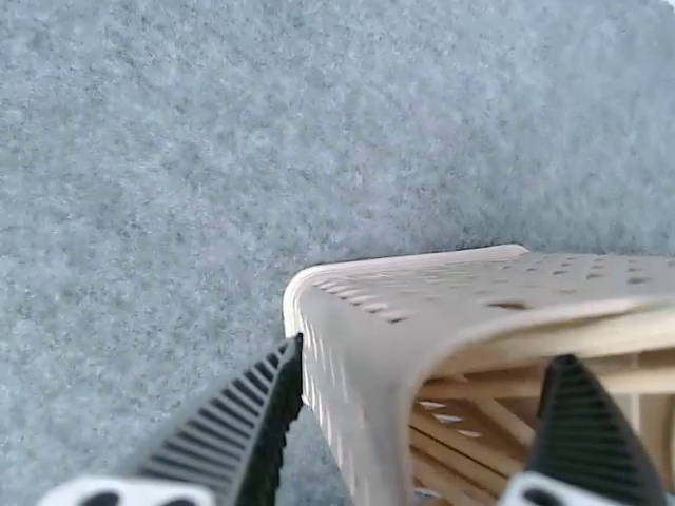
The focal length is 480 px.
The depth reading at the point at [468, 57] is 26.0 cm.
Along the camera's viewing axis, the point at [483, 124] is 26.6 cm out.
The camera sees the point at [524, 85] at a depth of 26.7 cm.
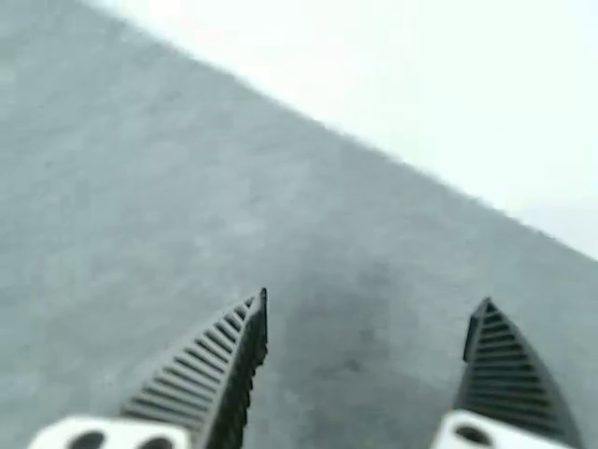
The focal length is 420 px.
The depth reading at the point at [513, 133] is 28.3 cm.
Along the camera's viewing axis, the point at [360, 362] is 22.8 cm out.
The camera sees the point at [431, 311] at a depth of 25.0 cm.
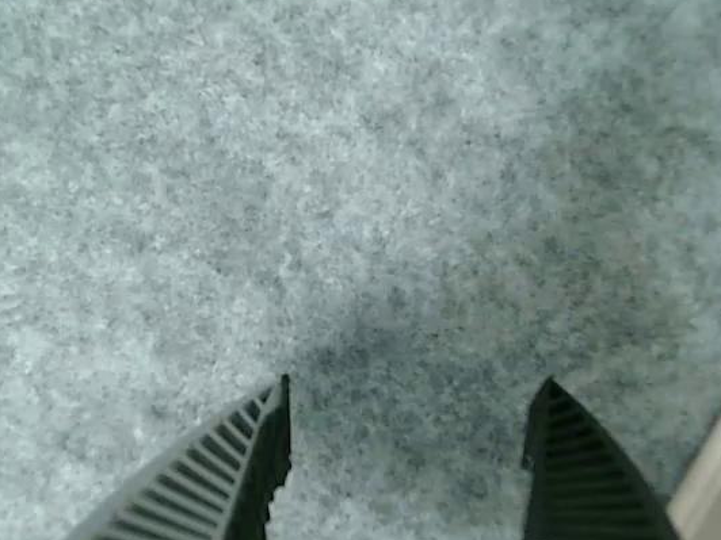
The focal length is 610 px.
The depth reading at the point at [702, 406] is 14.9 cm.
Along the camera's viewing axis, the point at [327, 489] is 15.2 cm out.
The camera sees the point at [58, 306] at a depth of 14.0 cm.
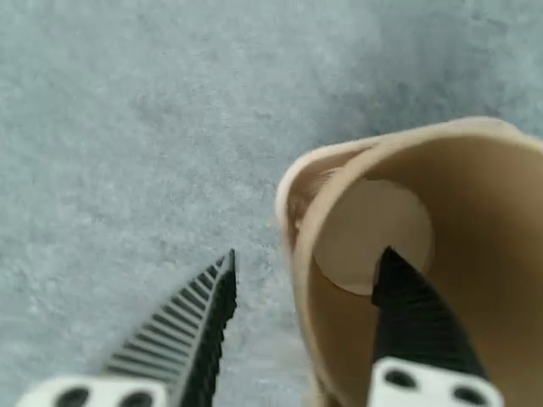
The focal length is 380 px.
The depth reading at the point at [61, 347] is 27.8 cm.
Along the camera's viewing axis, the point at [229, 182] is 26.0 cm out.
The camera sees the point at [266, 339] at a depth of 26.9 cm.
